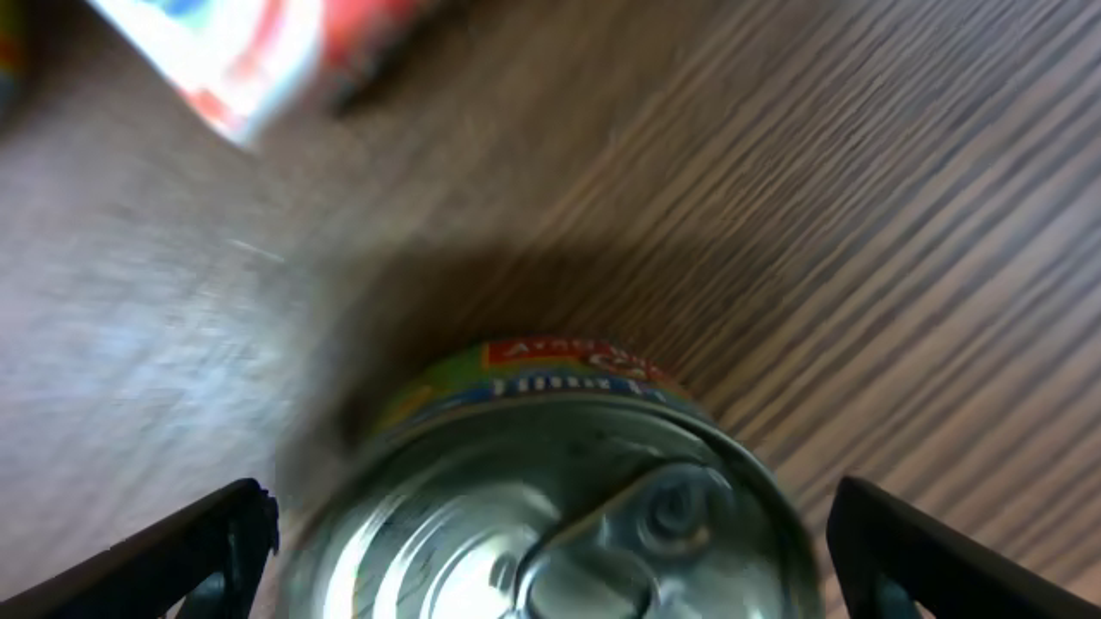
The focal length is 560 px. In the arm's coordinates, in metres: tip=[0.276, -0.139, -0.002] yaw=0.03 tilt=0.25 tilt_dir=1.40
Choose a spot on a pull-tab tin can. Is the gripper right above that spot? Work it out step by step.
Pull-tab tin can: at (542, 516)
Going straight down, the gripper lands at: (545, 508)
Error right in the picture ≈ -0.001 m
Error up in the picture ≈ 0.009 m
Picture right, in the arm's axes = (cos(yaw), sin(yaw)) = (cos(0.03), sin(0.03)) = (1.000, 0.030)
Picture up, in the arm's axes = (-sin(yaw), cos(yaw)) = (-0.030, 1.000)
Move = error right × picture right + error up × picture up = -0.001 × (1.000, 0.030) + 0.009 × (-0.030, 1.000) = (-0.001, 0.009) m
Goal = tip + move = (0.276, -0.139) + (-0.001, 0.009) = (0.275, -0.130) m
Distance to move = √((-0.001)² + 0.009²) = 0.009 m
Lined up (within 0.02 m)? 0.009 < 0.02, so yes
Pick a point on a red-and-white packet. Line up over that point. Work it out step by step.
Red-and-white packet: at (258, 52)
Going straight down, the gripper lands at: (545, 508)
Error right in the picture ≈ -0.031 m
Error up in the picture ≈ 0.067 m
Picture right, in the arm's axes = (cos(yaw), sin(yaw)) = (cos(0.03), sin(0.03)) = (1.000, 0.030)
Picture up, in the arm's axes = (-sin(yaw), cos(yaw)) = (-0.030, 1.000)
Move = error right × picture right + error up × picture up = -0.031 × (1.000, 0.030) + 0.067 × (-0.030, 1.000) = (-0.033, 0.066) m
Goal = tip + move = (0.276, -0.139) + (-0.033, 0.066) = (0.243, -0.073) m
Distance to move = √((-0.033)² + 0.066²) = 0.074 m
Lined up before the move (within 0.02 m)? 0.074 ≥ 0.02, so no
